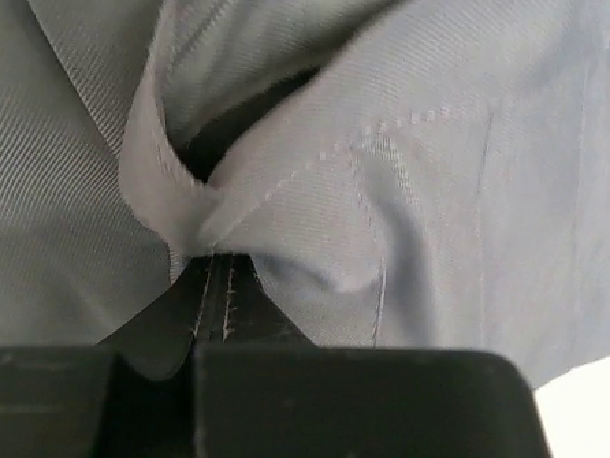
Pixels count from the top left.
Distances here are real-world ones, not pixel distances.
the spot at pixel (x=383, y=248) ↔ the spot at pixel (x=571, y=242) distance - 3.3 inches.
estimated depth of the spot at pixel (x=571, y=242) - 8.5 inches.
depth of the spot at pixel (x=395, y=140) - 6.3 inches.
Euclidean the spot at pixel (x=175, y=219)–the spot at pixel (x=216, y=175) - 0.7 inches.
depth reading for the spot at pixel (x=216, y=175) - 5.5 inches.
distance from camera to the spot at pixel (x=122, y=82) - 4.9 inches.
